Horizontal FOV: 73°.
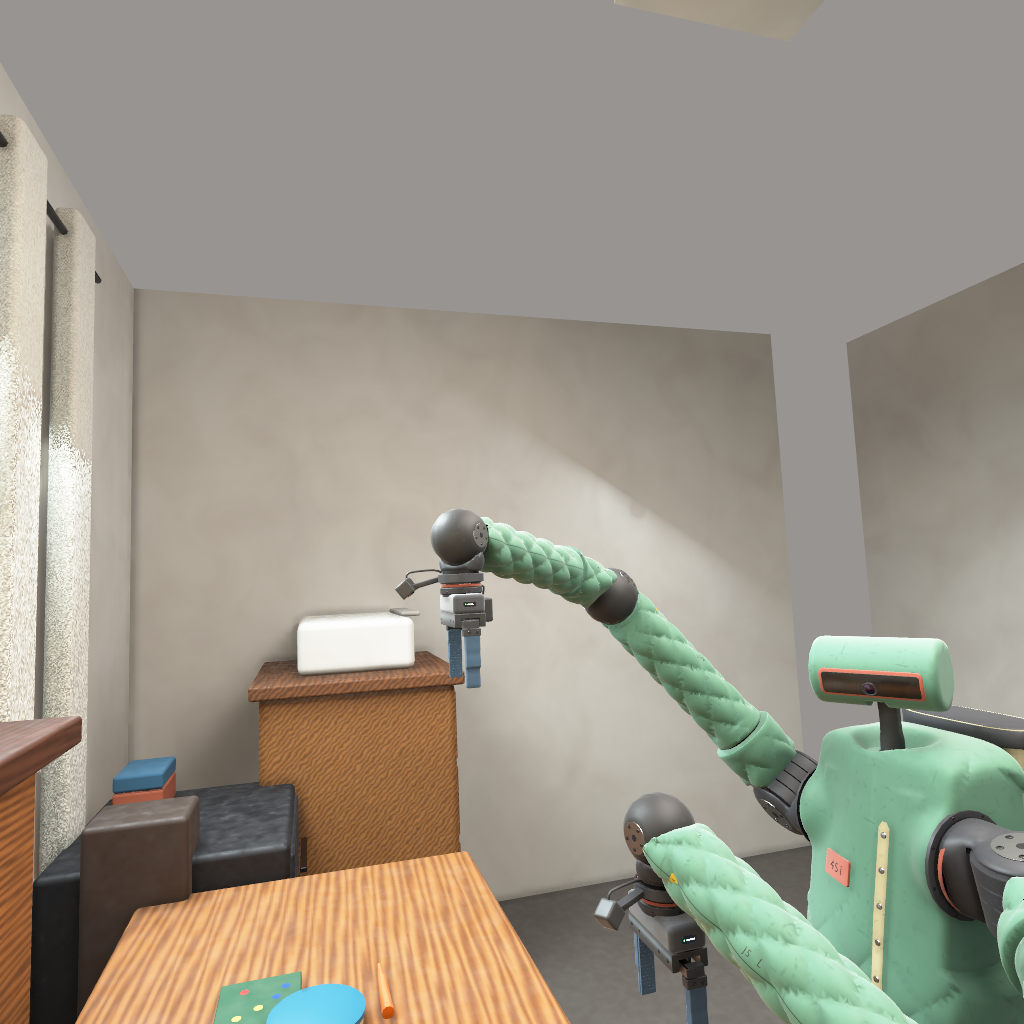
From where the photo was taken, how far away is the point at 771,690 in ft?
12.72

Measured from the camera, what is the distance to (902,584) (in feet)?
12.97

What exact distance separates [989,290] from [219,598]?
4.02 meters

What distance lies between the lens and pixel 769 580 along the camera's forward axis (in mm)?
3946

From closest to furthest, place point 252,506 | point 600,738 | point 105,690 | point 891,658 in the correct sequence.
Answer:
point 891,658, point 105,690, point 252,506, point 600,738

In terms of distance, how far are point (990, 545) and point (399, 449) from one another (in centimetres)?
299.6

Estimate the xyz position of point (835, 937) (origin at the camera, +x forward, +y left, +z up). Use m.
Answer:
(1.164, -0.548, -0.721)

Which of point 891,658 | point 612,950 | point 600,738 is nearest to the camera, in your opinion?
point 891,658

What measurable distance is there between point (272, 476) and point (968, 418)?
11.530ft

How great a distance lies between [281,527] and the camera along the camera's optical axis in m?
3.23

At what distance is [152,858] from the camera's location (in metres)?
1.68

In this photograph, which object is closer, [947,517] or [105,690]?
[105,690]

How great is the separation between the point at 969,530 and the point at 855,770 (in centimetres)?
298.3

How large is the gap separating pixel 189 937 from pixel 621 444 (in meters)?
2.92

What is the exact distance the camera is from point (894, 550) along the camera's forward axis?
13.142 feet

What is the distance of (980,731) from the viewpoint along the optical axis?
1161mm

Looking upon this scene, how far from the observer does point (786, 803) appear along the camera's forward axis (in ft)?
4.37

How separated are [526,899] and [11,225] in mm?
3326

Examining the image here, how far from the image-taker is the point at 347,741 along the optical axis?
2.45 metres

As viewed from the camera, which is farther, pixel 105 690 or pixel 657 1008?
pixel 105 690

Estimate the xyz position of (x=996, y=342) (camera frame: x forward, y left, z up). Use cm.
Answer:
(339.8, -239.7, 83.9)

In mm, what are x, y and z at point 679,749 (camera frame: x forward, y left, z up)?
(3680, -898, -1273)

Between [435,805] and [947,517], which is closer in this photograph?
[435,805]
